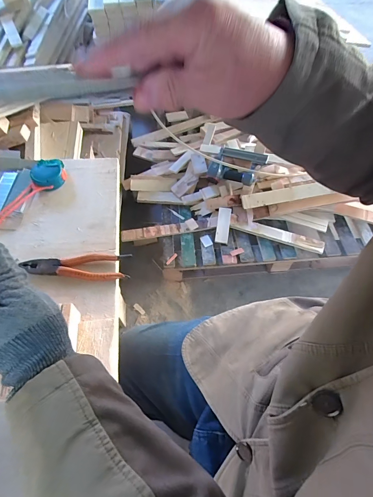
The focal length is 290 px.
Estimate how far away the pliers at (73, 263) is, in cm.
52.1
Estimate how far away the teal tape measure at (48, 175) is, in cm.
61.5
